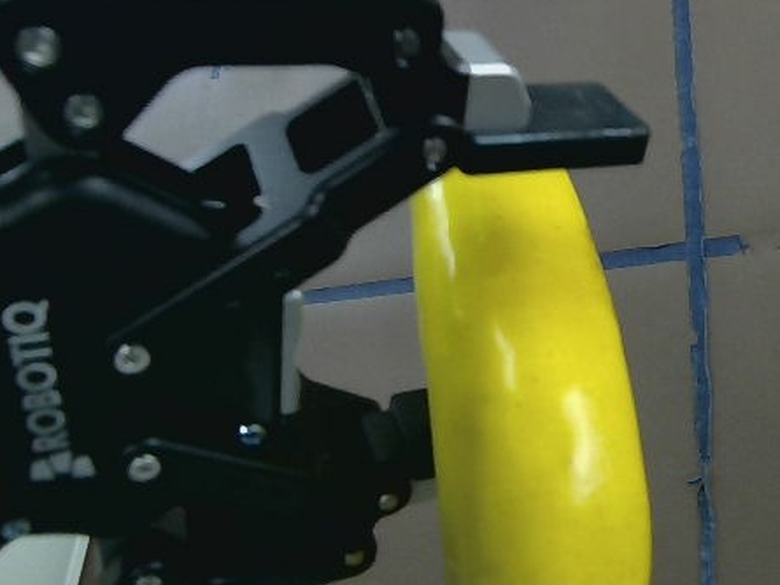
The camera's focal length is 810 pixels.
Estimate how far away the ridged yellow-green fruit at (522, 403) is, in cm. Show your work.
Physical span ≈ 3.5 cm
Edges: (432, 414), (631, 392)
Span in the image = √((631 − 432)² + (414 − 392)²) = 200 px
Depth = focal length × physical span / span in the image = 810 × 3.5 / 200 = 14.2 cm
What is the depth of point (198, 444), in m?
0.143
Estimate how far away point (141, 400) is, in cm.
13.4
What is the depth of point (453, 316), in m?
0.144
